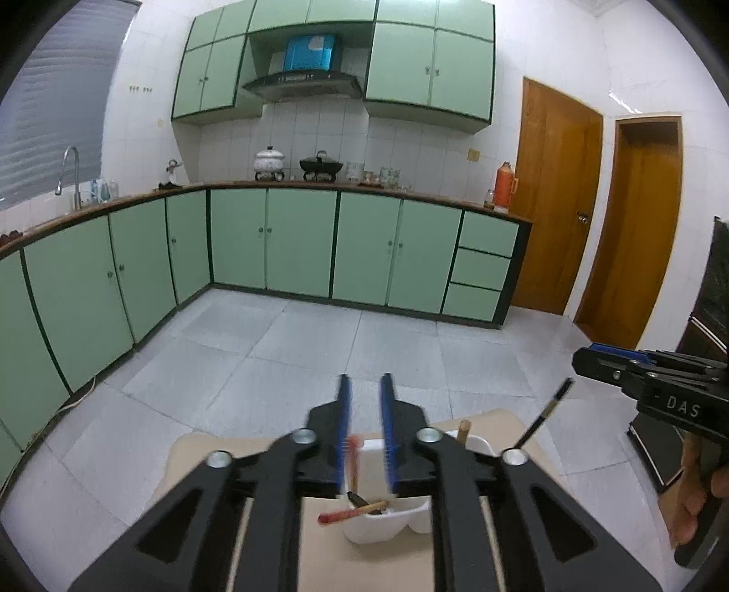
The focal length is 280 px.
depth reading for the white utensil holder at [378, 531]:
0.20 m
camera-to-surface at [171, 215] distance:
1.29 m
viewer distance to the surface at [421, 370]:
1.36 m
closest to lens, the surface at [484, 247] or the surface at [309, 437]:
The surface at [309, 437]
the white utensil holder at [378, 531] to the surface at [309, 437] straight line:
0.22 m
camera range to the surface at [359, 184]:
1.60 m
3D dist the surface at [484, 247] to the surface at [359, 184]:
0.86 m
